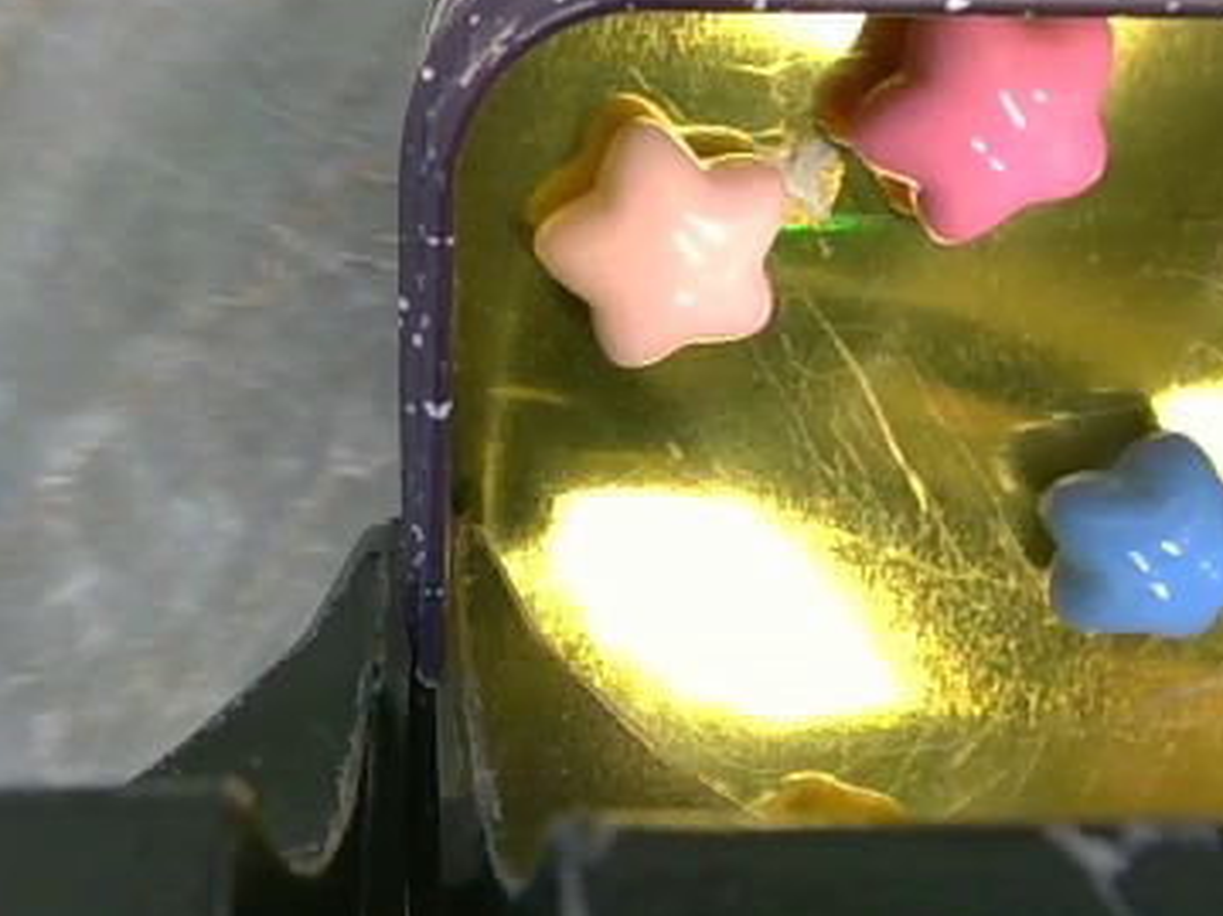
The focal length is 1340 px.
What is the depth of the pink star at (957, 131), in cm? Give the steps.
True size ≈ 2.4 cm
Edges: (843, 131), (1102, 131)
Apparent size = 1102 - 843 = 259 px
Depth = focal length · true size / apparent size = 1340 · 2.4 / 259 = 12.4 cm
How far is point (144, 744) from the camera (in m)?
0.247
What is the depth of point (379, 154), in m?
0.218
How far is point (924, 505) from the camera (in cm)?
15.4
